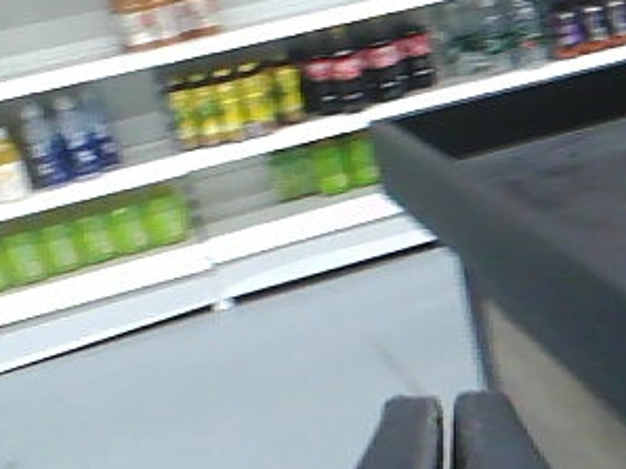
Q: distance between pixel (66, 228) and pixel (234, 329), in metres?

0.583

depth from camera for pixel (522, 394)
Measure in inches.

48.3

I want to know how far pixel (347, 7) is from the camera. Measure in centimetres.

301.5

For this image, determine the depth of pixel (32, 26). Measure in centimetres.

304.1

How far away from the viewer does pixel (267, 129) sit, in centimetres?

300.1

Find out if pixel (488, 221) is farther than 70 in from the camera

no

